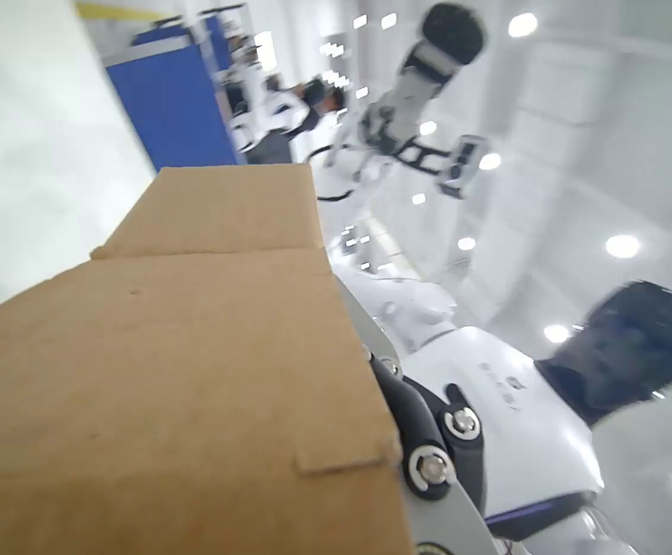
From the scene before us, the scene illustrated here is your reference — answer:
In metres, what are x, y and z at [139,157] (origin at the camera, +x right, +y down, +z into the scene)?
(-0.361, -0.221, 0.493)

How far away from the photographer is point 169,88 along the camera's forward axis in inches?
33.24

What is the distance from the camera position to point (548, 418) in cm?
37.0

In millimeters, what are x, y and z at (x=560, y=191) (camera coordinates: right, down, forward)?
(3550, -1363, 4486)

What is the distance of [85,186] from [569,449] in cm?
70.8

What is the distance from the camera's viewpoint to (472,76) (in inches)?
201.32

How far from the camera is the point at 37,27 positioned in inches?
10.98

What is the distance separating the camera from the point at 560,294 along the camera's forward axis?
16.399ft

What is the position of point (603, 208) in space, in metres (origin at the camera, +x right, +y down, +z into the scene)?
(3.862, -1.004, 4.030)

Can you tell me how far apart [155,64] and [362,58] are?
8.333 m

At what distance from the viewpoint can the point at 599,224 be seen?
13.595 feet

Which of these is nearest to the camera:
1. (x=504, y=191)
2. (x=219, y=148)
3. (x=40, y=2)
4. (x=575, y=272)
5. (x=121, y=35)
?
(x=40, y=2)

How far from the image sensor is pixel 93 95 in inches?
15.09

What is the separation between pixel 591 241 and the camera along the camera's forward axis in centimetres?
431.2

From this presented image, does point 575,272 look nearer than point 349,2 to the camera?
Yes

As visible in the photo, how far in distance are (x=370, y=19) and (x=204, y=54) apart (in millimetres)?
8173

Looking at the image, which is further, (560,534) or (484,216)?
(484,216)

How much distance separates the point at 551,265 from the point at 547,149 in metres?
1.936

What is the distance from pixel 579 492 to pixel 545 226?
18.796 feet

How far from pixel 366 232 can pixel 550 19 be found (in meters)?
5.641

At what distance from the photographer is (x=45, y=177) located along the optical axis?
0.884 ft

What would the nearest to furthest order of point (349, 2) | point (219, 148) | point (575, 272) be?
point (219, 148)
point (575, 272)
point (349, 2)

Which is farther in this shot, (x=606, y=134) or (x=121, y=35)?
(x=606, y=134)
